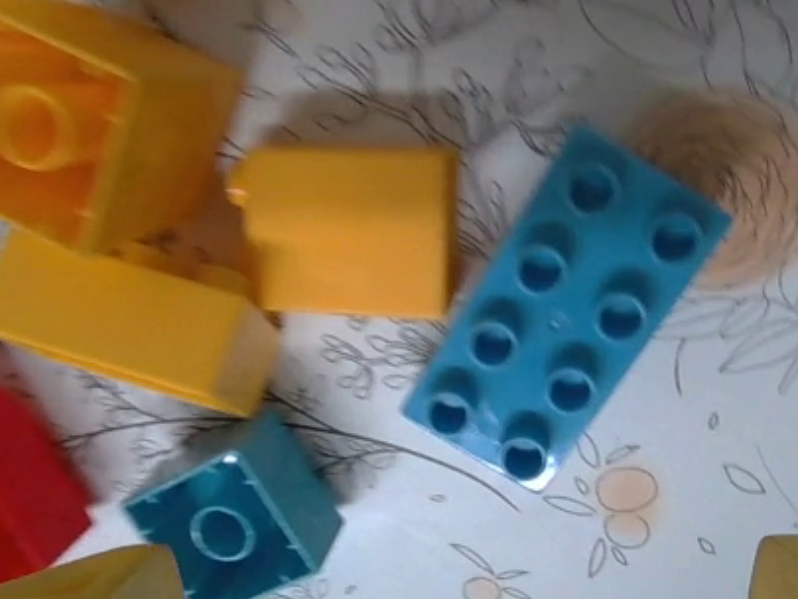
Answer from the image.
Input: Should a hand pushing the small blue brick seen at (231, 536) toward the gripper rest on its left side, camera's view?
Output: Yes.
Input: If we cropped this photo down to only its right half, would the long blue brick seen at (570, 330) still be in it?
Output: Yes.
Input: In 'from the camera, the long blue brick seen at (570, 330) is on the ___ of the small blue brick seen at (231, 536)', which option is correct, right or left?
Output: Right.
